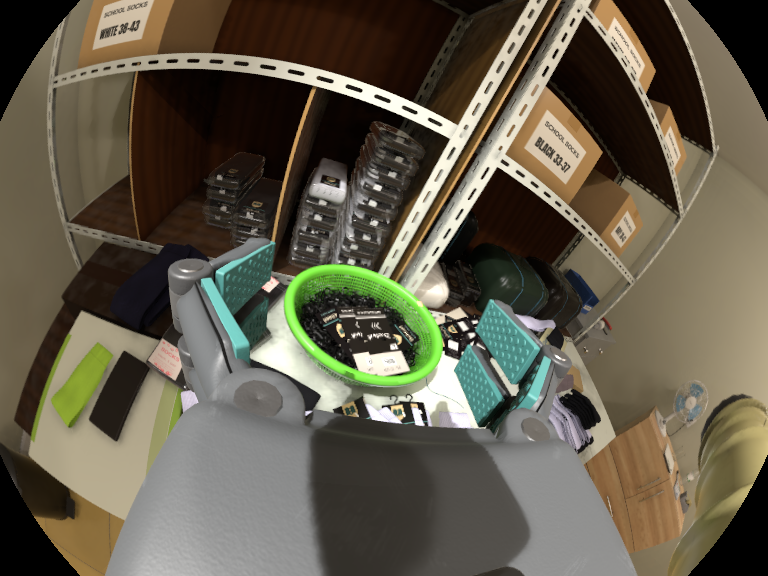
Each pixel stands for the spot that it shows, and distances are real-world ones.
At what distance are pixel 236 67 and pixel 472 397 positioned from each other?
1.609 ft

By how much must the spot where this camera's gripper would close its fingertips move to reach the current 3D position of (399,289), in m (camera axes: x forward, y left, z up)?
(0.388, -0.036, 0.011)

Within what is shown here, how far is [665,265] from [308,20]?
248.1cm

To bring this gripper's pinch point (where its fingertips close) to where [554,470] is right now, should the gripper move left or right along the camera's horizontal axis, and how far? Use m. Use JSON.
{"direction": "right", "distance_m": 0.036}

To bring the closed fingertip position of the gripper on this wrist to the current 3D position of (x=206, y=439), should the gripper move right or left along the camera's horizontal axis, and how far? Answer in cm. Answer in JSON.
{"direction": "left", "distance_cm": 1.8}

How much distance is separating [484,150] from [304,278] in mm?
394

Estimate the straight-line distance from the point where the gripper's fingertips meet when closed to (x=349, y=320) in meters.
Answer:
0.326

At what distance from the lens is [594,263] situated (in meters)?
1.256

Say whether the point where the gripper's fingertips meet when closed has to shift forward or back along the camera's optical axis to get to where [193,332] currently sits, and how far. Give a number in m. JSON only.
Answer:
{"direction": "back", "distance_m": 0.080}

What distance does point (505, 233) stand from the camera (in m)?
1.002

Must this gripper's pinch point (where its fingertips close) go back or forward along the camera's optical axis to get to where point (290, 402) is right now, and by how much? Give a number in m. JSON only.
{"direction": "back", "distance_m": 0.092}

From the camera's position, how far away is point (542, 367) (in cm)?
7.2

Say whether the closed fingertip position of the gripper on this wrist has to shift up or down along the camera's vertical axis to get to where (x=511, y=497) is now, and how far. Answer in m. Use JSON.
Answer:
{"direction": "down", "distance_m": 0.018}

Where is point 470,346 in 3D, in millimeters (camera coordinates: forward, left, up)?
(137, -50, -34)

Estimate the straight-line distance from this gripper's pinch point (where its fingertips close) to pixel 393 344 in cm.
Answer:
33.3

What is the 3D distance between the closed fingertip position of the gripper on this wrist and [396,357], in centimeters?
32.1

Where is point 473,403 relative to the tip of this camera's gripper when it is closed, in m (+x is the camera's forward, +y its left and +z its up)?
(-0.014, -0.050, -0.045)

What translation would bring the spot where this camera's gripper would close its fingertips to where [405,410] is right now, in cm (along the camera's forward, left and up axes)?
(27.6, -4.2, -20.0)

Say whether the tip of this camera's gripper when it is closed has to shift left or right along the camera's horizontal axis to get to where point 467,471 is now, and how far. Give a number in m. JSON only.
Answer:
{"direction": "right", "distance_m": 0.017}

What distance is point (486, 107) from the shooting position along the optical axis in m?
0.338
